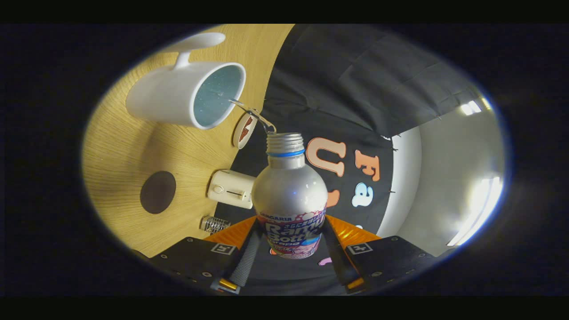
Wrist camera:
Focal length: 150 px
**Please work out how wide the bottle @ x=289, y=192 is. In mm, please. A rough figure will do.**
roughly 59 millimeters

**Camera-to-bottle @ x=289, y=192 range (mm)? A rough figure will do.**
roughly 98 millimeters

